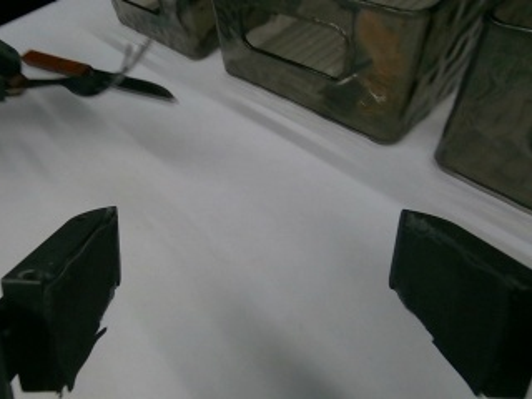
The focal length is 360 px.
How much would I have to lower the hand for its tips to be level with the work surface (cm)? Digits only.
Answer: 6.6
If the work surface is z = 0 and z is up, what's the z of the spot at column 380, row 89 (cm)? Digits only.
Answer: 3.5
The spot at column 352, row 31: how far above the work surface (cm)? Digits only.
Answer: 6.1
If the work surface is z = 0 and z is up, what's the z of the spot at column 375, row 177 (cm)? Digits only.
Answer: 0.0
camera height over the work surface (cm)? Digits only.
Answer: 15.7
